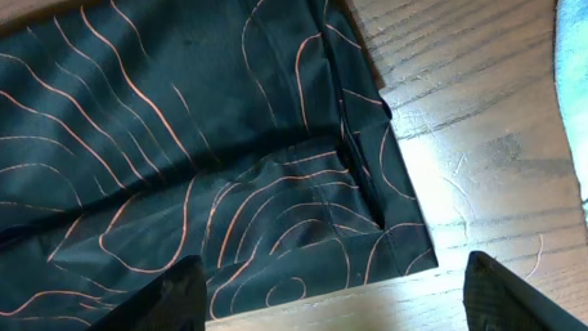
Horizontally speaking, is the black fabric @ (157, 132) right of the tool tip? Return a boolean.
False
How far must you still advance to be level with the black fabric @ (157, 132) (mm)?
About 88 mm.
